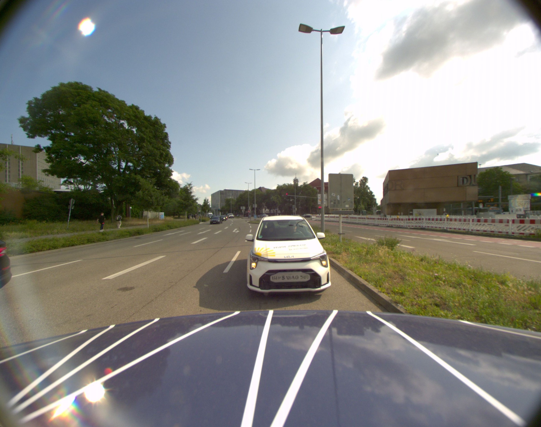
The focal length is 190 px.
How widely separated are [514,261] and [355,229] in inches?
542

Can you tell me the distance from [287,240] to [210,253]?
4.76m

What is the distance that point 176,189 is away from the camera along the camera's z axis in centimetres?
3195

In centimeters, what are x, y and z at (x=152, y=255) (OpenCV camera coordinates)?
(-534, 178, 848)

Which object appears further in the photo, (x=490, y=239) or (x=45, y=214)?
(x=45, y=214)

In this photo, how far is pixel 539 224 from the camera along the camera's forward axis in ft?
32.8

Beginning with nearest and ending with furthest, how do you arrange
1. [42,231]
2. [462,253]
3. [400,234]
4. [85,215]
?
[462,253]
[400,234]
[42,231]
[85,215]

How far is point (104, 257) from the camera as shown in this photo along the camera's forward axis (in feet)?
27.3

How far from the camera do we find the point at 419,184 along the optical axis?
83.9 ft

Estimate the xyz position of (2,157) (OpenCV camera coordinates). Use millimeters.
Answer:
(-10736, -2320, 7574)

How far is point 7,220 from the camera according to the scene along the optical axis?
2086 cm

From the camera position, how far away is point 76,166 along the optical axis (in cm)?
2477

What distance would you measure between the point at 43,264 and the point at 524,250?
19.3 m

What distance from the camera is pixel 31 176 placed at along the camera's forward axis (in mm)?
45274

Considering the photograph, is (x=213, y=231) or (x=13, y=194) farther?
(x=213, y=231)

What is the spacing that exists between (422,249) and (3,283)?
42.9 ft

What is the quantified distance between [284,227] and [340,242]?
16.9ft

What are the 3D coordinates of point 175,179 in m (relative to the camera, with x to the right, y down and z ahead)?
(-16.55, -6.16, 32.73)

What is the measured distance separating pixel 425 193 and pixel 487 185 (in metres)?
88.9

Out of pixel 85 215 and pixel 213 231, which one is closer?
pixel 213 231

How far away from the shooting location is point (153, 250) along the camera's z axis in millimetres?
9871

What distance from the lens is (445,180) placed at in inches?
956

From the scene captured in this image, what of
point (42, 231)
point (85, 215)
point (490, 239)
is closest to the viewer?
point (490, 239)
